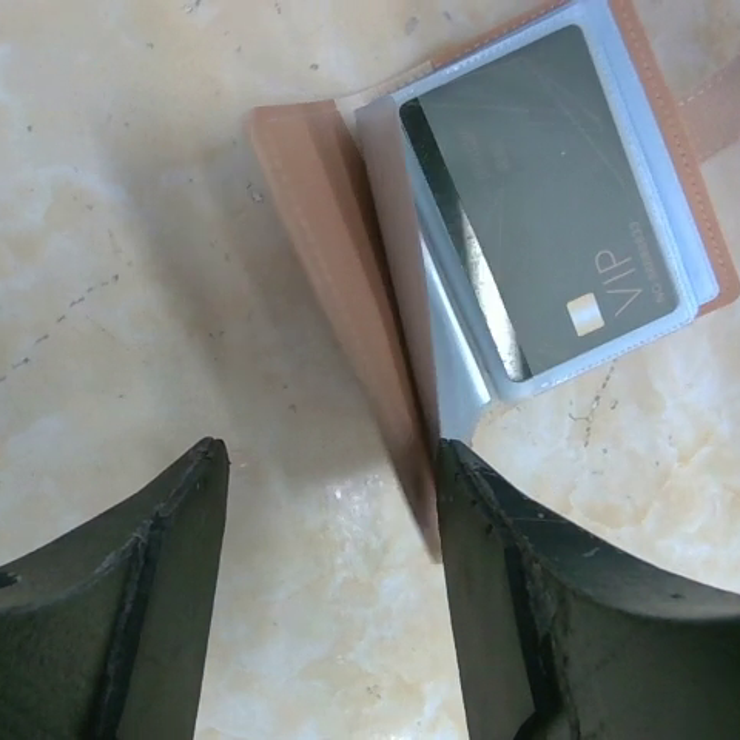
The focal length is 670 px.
The true width of the black card is 0.05 m.
From where the picture was taken, the black card is about 0.19 m away.
In the real world, the longest dimension of the black card is about 0.09 m.
